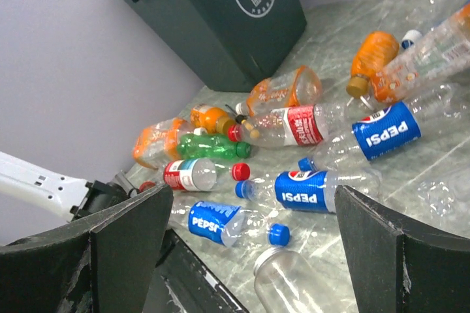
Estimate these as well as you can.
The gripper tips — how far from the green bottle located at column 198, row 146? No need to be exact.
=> That's about 18 inches.
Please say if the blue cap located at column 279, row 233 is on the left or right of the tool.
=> I'm going with right.
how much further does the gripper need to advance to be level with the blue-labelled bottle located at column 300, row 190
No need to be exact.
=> That'd be 5 inches.
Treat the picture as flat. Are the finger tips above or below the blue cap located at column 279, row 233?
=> In the picture, the finger tips are above the blue cap located at column 279, row 233.
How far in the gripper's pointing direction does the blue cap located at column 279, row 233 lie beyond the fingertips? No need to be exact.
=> Around 3 inches forward.
